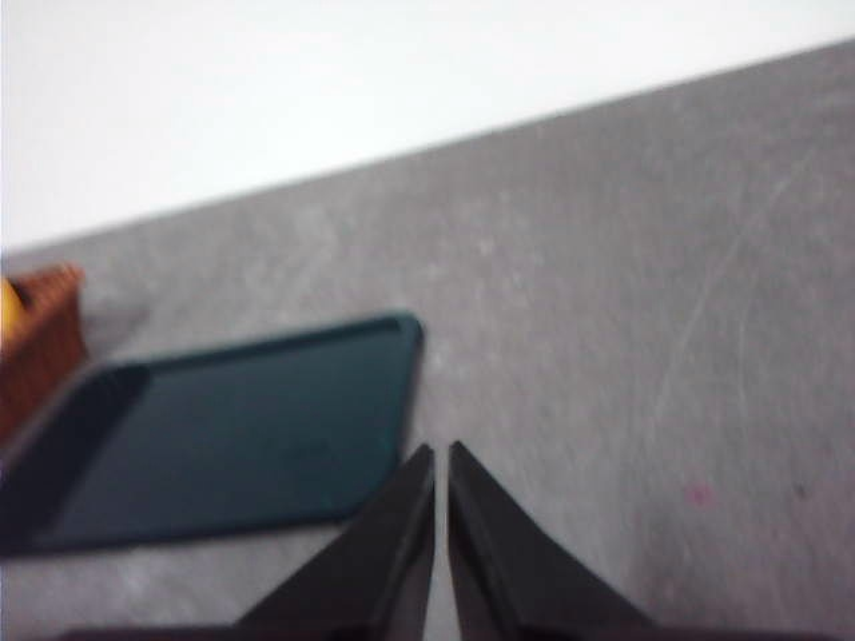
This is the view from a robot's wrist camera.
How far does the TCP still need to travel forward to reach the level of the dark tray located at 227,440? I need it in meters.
0.200
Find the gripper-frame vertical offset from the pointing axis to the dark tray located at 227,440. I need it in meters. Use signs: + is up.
-0.122
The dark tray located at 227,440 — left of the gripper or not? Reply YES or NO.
YES
